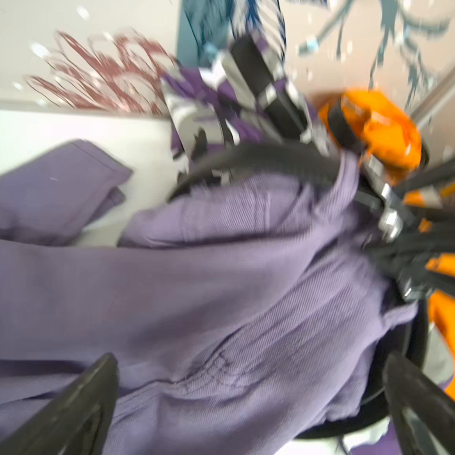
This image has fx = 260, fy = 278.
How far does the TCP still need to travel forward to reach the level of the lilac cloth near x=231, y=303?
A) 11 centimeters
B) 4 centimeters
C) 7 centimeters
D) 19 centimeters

C

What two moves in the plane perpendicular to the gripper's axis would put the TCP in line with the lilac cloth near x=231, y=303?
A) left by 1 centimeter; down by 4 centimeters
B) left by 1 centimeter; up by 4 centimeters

A

